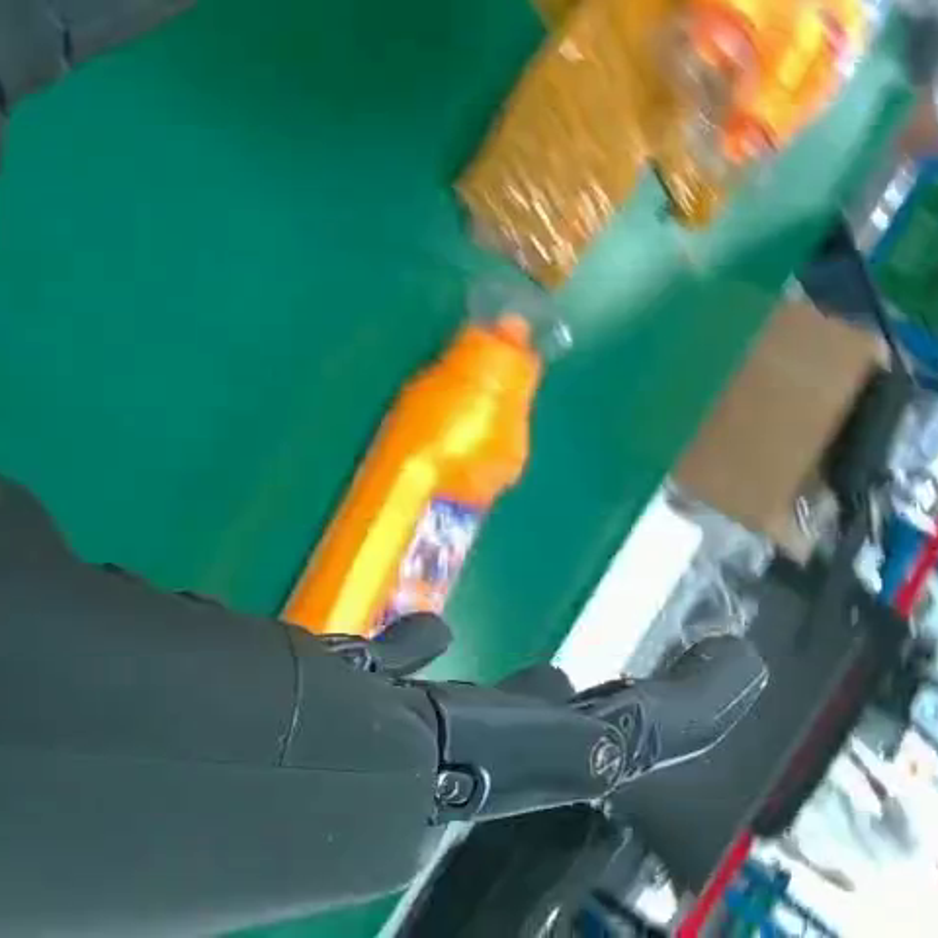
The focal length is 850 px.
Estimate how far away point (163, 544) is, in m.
0.382
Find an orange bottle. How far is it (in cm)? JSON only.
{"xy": [444, 460], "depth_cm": 43.2}
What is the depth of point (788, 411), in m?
0.782
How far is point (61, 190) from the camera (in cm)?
28.1
